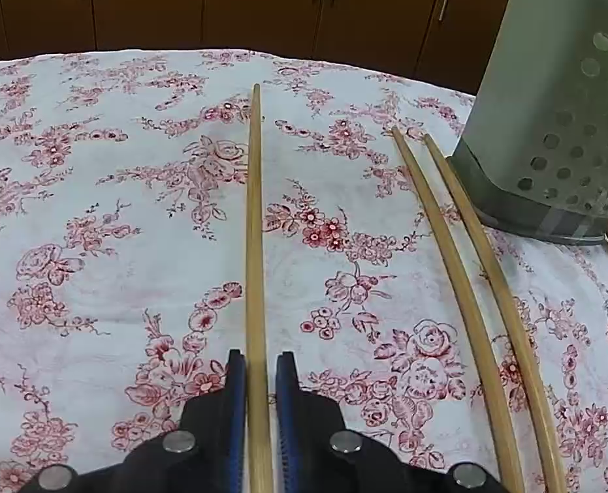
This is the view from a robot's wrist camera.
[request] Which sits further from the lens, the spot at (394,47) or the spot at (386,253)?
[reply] That would be the spot at (394,47).
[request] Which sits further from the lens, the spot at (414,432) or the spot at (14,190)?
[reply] That would be the spot at (14,190).
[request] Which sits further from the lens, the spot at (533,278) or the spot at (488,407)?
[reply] That would be the spot at (533,278).
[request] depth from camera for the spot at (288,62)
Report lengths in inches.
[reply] Somewhere near 12.0 inches.
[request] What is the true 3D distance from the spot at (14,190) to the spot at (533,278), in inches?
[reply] approx 10.7 inches
